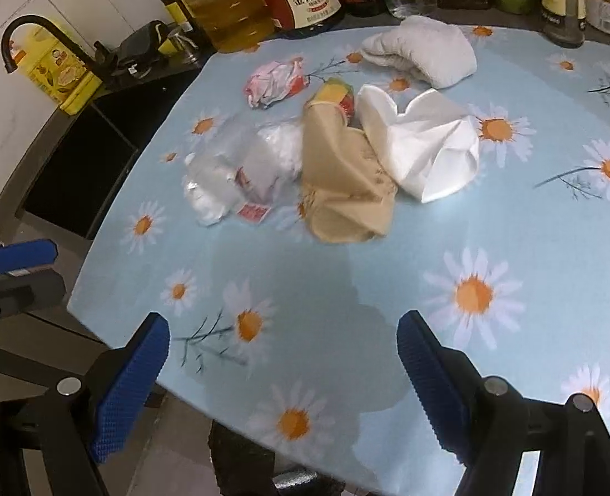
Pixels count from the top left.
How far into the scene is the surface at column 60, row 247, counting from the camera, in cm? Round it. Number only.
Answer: 38
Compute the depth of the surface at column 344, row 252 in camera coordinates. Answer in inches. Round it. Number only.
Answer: 9
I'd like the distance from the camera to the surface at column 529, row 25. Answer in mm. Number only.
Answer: 258
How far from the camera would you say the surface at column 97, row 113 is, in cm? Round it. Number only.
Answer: 64
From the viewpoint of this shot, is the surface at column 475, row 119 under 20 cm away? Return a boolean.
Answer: false
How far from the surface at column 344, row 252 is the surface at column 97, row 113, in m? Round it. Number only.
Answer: 0.72
